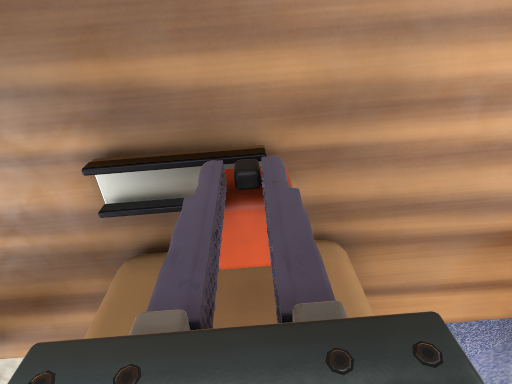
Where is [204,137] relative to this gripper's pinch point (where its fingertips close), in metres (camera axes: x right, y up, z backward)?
(-0.031, 0.030, -0.063)

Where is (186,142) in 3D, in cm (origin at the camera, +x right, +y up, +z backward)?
(-5.2, 3.7, -23.2)

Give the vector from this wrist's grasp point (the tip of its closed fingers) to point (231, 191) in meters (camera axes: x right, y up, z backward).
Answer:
(-0.006, -0.010, 0.000)

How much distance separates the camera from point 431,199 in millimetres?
265

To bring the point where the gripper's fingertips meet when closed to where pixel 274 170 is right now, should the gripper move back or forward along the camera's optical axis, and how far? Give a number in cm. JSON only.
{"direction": "back", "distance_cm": 2.2}

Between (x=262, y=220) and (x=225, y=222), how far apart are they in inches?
0.75

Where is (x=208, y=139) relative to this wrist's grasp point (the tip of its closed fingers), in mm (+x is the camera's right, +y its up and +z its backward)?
(-29, 29, -64)

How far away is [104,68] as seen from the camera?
20.5 cm

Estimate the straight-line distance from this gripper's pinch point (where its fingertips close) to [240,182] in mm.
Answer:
7

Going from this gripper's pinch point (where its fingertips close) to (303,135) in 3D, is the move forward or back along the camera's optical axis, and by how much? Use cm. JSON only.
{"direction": "forward", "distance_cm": 6.5}

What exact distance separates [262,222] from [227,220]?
0.02 m

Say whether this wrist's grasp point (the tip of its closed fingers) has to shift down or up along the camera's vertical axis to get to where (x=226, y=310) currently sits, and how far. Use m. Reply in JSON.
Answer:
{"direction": "down", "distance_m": 0.089}

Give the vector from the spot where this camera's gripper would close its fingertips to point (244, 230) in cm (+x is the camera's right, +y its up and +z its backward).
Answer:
(0.1, -3.1, 0.4)

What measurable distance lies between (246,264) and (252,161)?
0.190ft

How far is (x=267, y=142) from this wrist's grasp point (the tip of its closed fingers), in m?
0.07

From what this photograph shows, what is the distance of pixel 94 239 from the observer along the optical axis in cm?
27.2

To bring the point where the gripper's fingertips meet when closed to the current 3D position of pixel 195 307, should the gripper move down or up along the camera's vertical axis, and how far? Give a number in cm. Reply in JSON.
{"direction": "down", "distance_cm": 4.0}

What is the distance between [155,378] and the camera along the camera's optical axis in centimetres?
5.4

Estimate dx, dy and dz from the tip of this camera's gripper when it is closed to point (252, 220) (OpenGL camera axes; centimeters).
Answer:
(0.5, -2.5, 0.7)

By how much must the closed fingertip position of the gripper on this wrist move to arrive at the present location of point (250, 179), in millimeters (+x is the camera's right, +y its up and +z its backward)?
(4, -4, 5)
